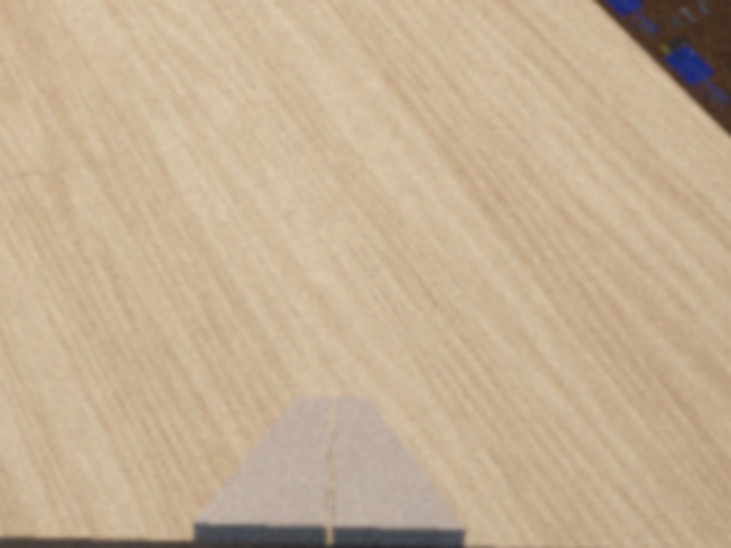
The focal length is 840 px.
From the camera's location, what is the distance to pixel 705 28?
154.0 centimetres

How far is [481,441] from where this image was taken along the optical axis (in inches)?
11.35

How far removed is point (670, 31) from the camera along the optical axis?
1.532 metres

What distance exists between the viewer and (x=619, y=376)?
302 millimetres

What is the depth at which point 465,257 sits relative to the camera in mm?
318
